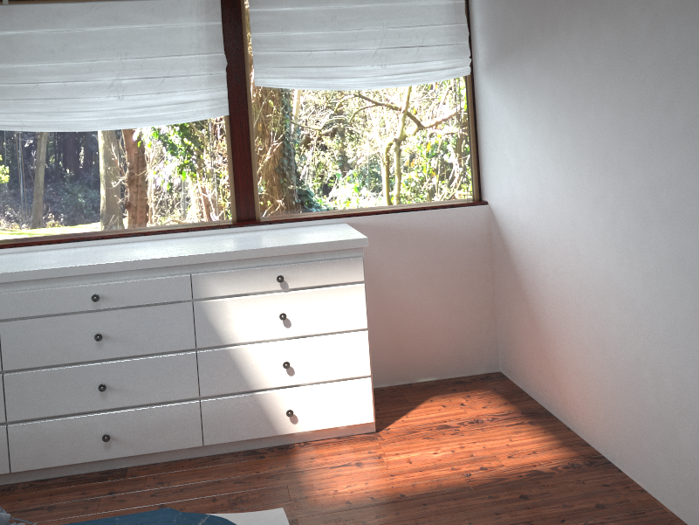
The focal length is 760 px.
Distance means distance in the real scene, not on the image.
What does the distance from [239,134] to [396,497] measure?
6.34ft

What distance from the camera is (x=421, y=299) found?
411 cm

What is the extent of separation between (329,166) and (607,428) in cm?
185

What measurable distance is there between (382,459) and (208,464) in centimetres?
74

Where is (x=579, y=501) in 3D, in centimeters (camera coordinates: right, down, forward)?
(81, 83, 285)

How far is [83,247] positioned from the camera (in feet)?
12.2

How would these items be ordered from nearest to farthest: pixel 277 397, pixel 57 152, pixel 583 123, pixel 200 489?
1. pixel 583 123
2. pixel 200 489
3. pixel 277 397
4. pixel 57 152

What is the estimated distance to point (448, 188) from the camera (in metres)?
4.17

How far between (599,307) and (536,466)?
2.20 feet

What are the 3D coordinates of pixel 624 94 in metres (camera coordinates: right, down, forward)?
(0.97, -0.59, 2.63)

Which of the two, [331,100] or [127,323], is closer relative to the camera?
[127,323]

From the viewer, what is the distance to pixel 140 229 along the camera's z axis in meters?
3.92

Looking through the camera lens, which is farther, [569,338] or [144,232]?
[144,232]

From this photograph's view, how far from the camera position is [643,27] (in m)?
2.45

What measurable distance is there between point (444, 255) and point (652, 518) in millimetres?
1718

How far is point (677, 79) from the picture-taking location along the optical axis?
7.60 feet

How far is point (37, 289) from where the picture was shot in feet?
10.5

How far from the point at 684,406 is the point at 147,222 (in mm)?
2600

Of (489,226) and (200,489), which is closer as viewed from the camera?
(200,489)

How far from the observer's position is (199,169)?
392 cm

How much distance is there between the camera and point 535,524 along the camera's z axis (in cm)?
273

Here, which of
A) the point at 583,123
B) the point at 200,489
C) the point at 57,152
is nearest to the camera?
the point at 583,123

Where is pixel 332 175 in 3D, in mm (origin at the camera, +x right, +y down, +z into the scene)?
(-89, -465, 4046)
